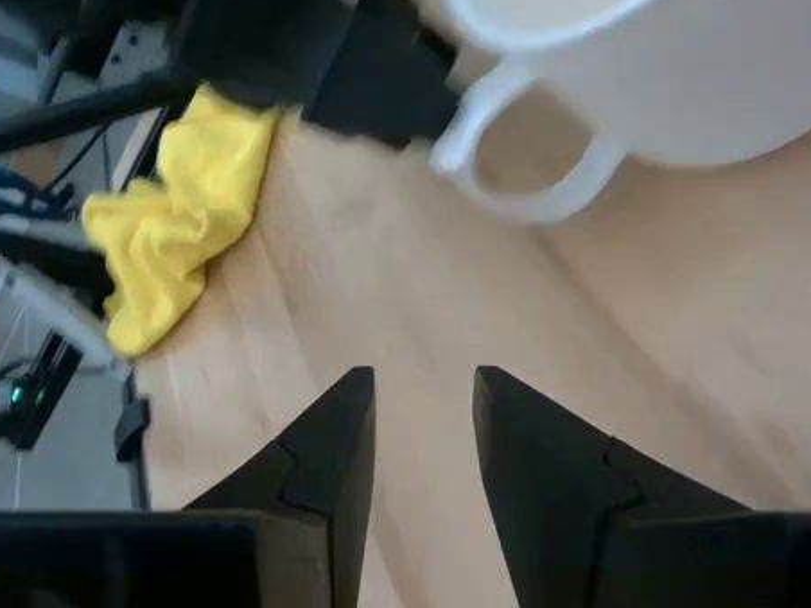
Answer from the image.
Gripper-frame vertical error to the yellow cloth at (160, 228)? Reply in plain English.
The up/down move of the end effector in its own frame that lines it up with the yellow cloth at (160, 228) is 4 cm down.
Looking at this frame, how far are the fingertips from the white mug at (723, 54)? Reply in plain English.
The gap between the jaw tips and the white mug at (723, 54) is about 10 cm.
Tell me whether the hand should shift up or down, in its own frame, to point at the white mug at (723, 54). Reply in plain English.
For pointing at the white mug at (723, 54), the required vertical shift in the gripper frame is up.
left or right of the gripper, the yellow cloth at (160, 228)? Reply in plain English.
To center on the yellow cloth at (160, 228), the arm must translate left.
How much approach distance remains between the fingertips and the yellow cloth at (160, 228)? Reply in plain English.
The axial distance from the jaws to the yellow cloth at (160, 228) is 29 cm.
